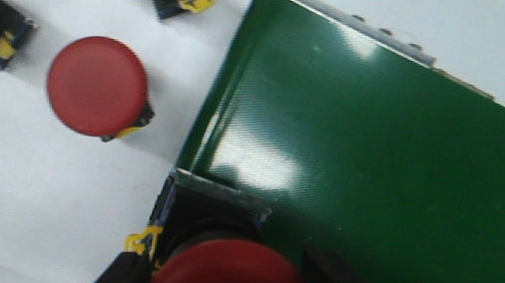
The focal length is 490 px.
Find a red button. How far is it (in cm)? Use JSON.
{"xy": [97, 79], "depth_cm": 18.8}
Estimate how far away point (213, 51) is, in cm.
26.6
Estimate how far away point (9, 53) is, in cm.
22.3
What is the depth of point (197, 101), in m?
0.268
